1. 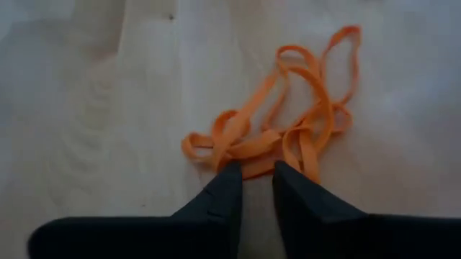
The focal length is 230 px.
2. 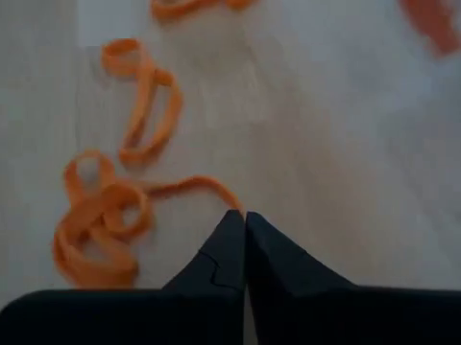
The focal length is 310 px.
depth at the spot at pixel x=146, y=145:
5 inches
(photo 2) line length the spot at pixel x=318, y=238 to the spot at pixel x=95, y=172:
3 inches
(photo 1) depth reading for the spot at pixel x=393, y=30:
7 inches
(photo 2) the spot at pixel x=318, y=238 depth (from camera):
5 inches
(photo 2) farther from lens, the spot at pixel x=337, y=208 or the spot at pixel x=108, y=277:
The spot at pixel x=337, y=208
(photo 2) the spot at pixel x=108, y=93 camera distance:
5 inches
